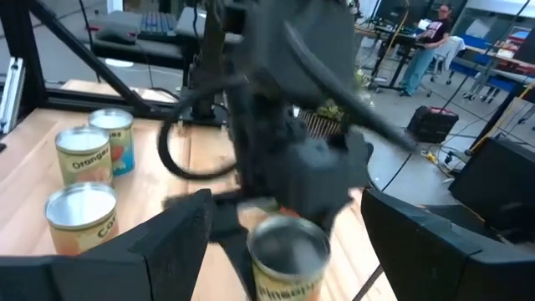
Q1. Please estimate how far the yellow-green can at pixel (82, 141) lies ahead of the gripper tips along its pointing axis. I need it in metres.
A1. 0.264 m ahead.

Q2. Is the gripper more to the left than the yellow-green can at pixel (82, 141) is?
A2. No.

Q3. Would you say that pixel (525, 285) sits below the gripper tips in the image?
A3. Yes.

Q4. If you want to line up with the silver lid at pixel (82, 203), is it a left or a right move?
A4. Left, that's it.

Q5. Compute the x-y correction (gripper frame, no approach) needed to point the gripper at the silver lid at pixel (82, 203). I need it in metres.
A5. In the gripper's own frame, pointing the fingers straight at the silver lid at pixel (82, 203) calls for a shift of 0.213 m to the left and 0.101 m down.

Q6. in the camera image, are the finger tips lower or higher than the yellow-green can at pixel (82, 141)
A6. The finger tips are lower in the camera image.

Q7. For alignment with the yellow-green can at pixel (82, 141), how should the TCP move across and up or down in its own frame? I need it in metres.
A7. The gripper should go 0.271 m to the left and 0.064 m down.

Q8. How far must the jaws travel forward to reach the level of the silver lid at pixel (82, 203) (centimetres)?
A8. Roughly 16.0 cm.

